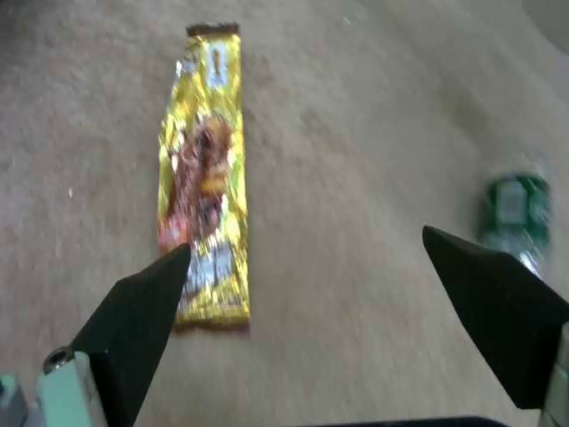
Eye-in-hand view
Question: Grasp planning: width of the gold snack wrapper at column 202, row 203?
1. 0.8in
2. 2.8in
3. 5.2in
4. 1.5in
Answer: 2

